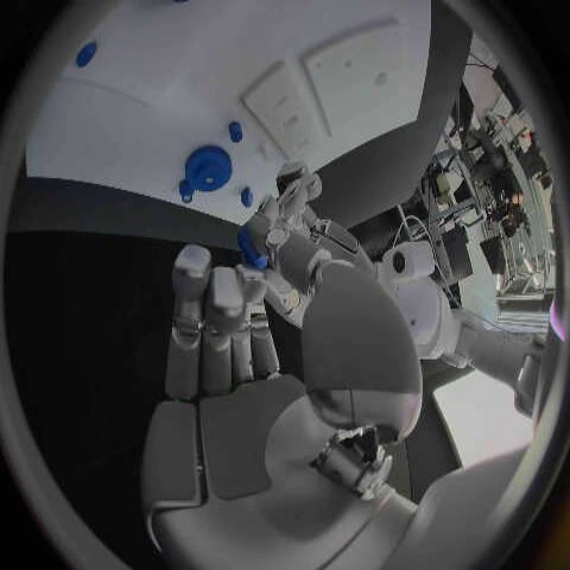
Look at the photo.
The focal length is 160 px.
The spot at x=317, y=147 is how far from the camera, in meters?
About 0.201 meters
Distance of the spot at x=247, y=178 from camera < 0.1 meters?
No
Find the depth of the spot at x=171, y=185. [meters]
About 0.173 meters
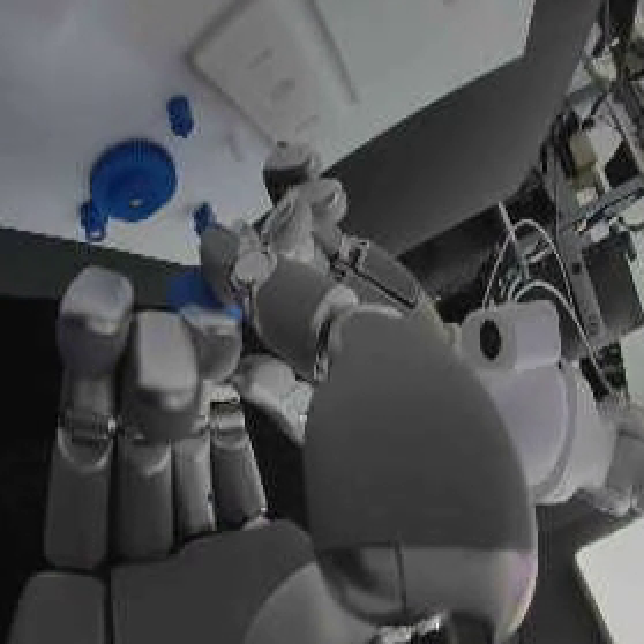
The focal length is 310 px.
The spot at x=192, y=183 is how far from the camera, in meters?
About 0.223 meters
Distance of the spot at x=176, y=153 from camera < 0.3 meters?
Yes
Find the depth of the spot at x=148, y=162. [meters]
About 0.165 meters
